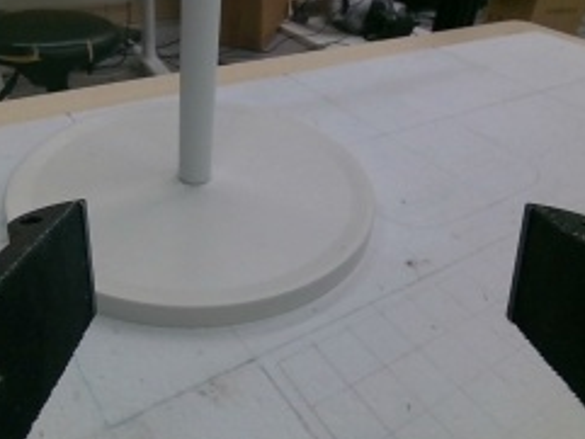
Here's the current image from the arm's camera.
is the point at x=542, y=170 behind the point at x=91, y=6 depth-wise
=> No
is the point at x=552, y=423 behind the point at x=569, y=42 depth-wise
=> No
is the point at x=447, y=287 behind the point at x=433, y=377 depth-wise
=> Yes
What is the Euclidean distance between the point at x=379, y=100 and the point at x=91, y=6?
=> 175.2cm
